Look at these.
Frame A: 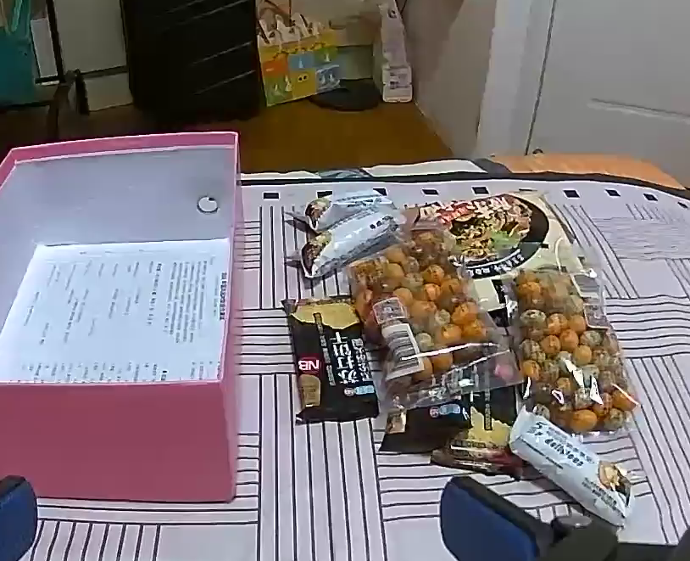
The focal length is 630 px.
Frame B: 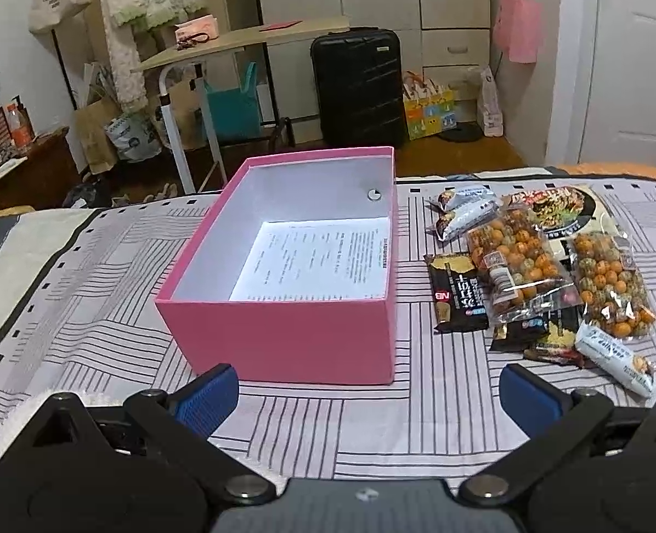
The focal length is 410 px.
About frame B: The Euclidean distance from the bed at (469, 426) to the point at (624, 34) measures 1.446 meters.
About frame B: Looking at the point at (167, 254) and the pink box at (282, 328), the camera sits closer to the pink box at (282, 328).
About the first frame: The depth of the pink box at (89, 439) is 0.311 meters.
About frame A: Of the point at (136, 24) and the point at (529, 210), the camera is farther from the point at (136, 24).
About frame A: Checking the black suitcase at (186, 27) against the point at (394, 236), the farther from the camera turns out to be the black suitcase at (186, 27).
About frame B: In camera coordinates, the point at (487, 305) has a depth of 0.388 meters.
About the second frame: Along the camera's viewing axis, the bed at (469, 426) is 0.313 meters out.
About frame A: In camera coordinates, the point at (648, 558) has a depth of 0.086 meters.
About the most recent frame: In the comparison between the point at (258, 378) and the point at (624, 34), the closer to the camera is the point at (258, 378).
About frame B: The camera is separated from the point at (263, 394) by 0.373 meters.
